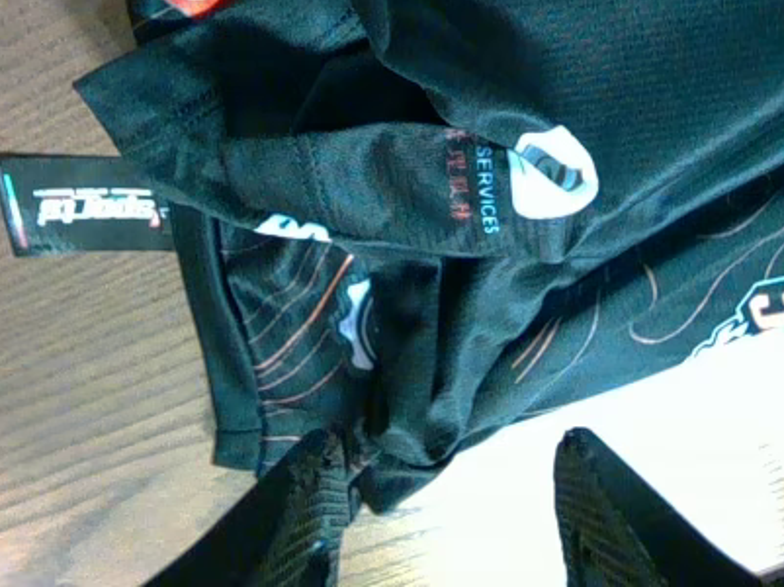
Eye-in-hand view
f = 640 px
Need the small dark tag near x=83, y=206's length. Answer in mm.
46 millimetres
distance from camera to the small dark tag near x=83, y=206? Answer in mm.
184 millimetres
